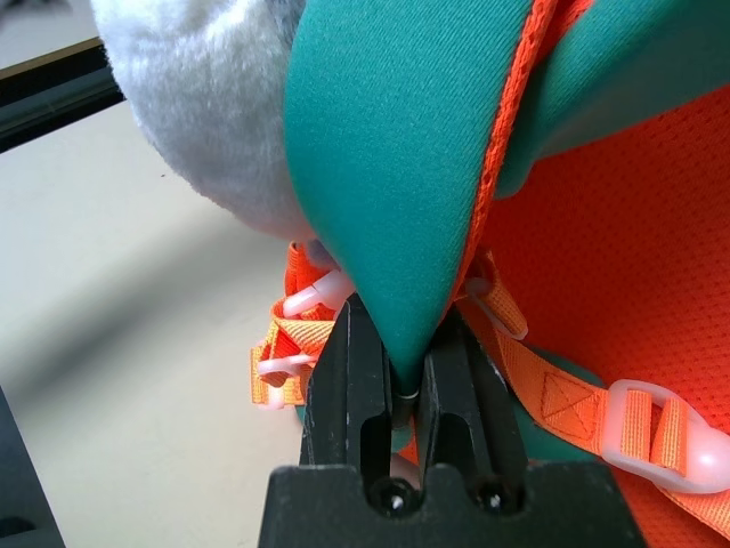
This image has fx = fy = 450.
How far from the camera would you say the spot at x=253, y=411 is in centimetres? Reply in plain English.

The distance between the camera and the spot at x=253, y=411 comes out to 28.3 cm.

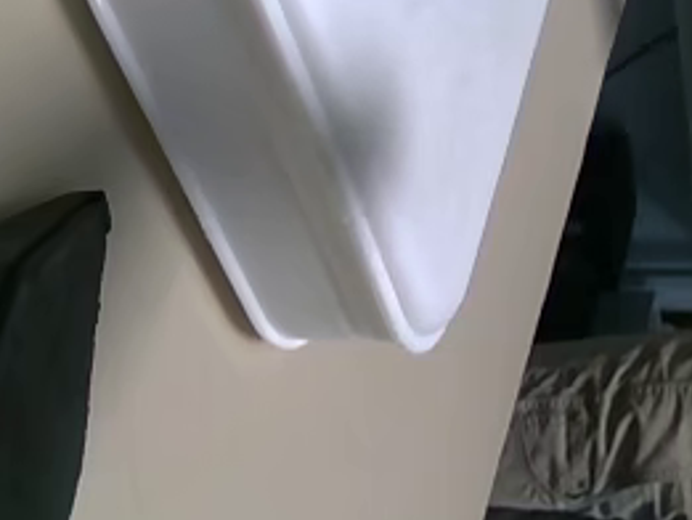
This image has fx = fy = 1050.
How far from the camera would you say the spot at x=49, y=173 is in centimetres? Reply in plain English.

The distance between the camera and the spot at x=49, y=173 comes out to 12.9 cm.

